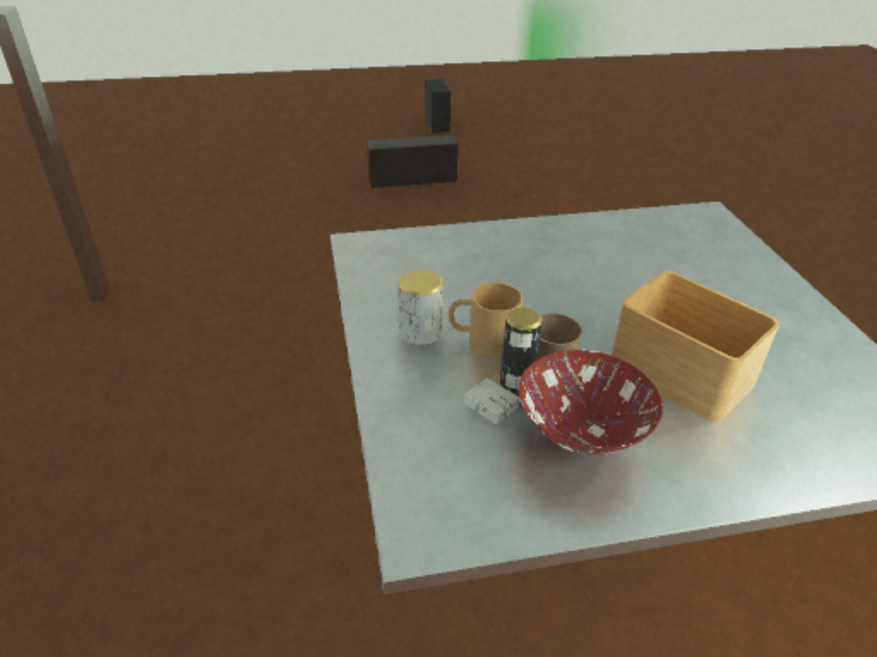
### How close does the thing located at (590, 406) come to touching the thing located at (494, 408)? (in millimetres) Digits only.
38

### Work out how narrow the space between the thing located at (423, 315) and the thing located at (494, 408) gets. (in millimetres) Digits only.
134

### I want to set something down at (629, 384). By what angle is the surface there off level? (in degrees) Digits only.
56

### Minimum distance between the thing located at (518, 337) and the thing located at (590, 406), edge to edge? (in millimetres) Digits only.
15

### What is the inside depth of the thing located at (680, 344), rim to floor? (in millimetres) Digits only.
117

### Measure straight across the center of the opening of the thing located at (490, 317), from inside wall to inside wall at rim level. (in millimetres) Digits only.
78

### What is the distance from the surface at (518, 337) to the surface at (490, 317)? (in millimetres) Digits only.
102

